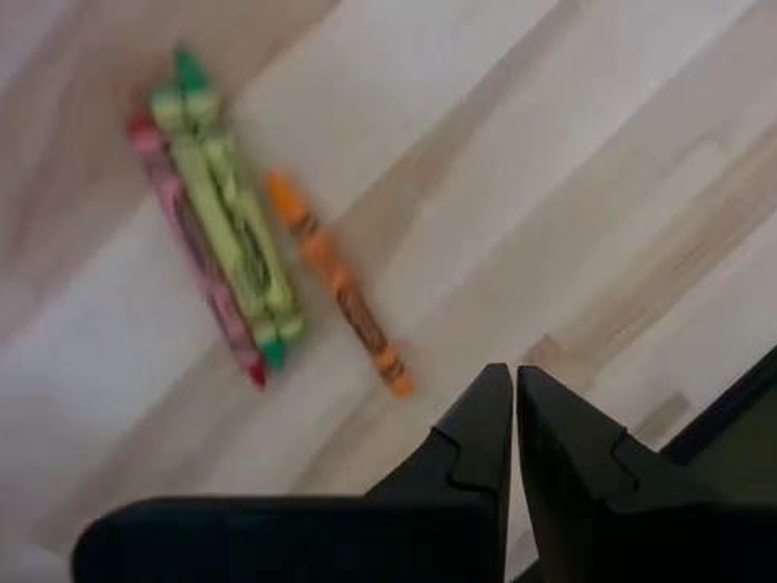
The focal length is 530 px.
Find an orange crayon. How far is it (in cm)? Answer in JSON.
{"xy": [318, 245], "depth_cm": 16.9}
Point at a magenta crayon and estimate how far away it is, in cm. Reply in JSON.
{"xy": [148, 143], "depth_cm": 14.2}
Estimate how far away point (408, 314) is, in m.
0.190
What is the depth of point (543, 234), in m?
0.193
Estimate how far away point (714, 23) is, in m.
0.180
